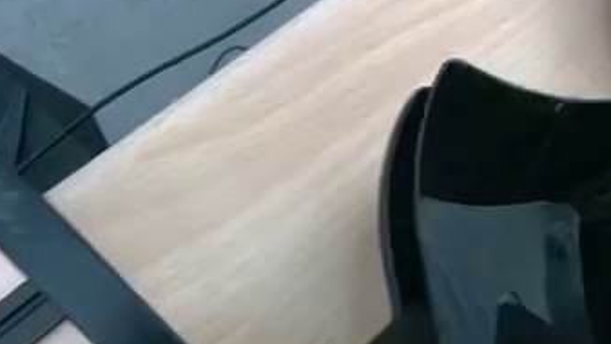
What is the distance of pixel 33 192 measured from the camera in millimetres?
115

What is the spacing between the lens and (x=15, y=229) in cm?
11.3

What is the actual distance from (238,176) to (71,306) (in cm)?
5.1

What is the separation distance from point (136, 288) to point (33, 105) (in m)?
0.542

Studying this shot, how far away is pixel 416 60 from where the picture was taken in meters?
0.168

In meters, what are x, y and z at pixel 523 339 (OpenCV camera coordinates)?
(0.032, 0.025, 0.082)

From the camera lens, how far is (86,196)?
0.142 m

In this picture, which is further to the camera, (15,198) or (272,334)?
(272,334)

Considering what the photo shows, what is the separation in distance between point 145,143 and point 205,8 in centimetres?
105.2

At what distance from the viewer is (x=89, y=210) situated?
0.462ft

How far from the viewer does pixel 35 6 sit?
1.104 metres

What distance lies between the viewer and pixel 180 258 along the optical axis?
0.141 metres

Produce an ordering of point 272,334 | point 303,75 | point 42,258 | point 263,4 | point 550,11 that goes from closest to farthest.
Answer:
point 42,258
point 272,334
point 303,75
point 550,11
point 263,4

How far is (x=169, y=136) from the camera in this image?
0.489 feet

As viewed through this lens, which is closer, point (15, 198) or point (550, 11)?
point (15, 198)

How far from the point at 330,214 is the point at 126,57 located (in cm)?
101.6

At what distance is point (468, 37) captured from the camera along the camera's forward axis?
0.174 m

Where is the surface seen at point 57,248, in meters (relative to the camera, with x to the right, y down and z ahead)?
(-0.043, 0.014, 0.113)

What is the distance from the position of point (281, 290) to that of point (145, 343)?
1.57 inches

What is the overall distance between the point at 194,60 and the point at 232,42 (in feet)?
0.253

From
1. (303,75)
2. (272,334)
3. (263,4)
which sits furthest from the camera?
(263,4)

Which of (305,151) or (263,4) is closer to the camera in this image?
(305,151)

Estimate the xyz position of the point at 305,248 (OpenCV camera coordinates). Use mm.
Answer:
(0, 19, 147)
